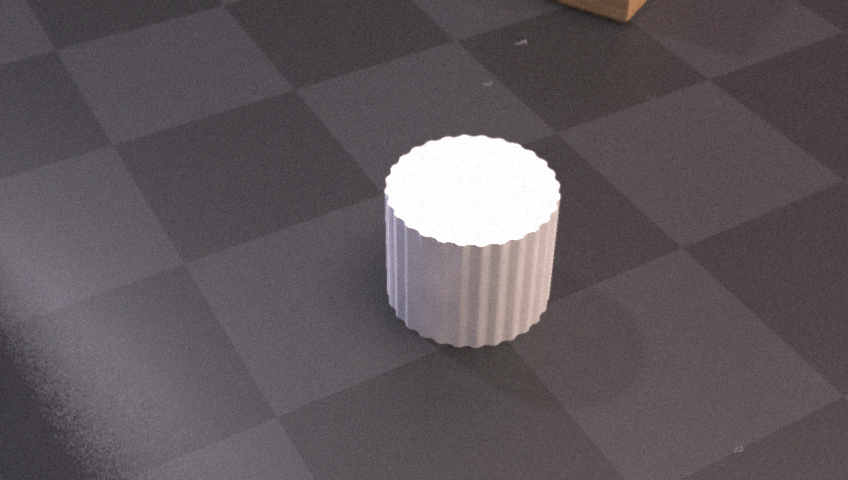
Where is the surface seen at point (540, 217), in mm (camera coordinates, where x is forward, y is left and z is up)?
(215, -22, 4)

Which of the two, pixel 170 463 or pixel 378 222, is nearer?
pixel 170 463

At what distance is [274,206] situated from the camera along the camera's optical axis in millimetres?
259

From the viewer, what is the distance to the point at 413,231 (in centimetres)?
21.3

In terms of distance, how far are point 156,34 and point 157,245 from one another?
0.087m

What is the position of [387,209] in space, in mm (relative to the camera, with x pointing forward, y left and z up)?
(222, 7, 6)

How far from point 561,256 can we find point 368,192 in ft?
0.156

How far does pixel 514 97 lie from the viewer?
0.292 metres

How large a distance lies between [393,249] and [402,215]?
11mm

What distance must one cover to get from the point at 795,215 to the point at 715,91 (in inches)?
1.95

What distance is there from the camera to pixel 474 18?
320 mm

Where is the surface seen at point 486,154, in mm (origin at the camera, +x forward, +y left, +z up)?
(229, -13, 17)

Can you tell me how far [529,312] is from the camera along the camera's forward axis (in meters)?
0.227

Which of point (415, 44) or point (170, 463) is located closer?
point (170, 463)

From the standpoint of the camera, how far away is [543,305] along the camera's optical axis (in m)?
0.233

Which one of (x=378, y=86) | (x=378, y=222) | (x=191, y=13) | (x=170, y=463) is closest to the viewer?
(x=170, y=463)

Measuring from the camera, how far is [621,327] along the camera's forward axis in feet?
0.759

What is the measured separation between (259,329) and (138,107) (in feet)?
0.281

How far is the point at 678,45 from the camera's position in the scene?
0.310m

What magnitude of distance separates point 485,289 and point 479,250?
11mm

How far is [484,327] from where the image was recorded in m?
0.224

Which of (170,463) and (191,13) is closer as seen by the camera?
(170,463)

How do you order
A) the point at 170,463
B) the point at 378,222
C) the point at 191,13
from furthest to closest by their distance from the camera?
the point at 191,13, the point at 378,222, the point at 170,463
